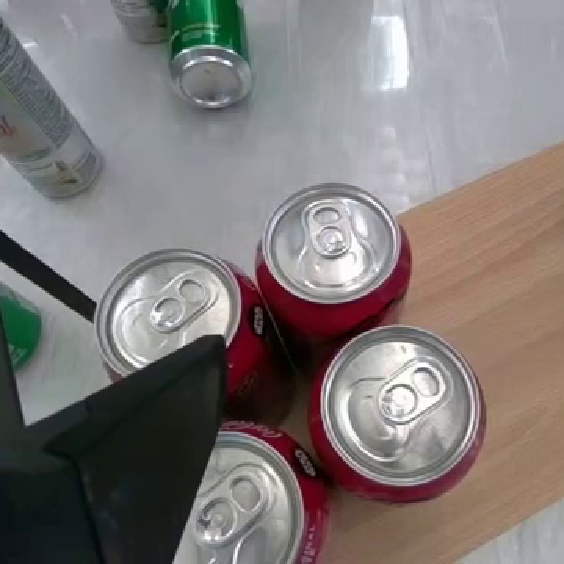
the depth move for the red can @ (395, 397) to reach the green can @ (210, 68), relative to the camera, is farther
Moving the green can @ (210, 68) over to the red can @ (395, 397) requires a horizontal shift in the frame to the right.
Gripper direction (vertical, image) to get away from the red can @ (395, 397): up.
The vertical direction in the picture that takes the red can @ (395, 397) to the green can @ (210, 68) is up.
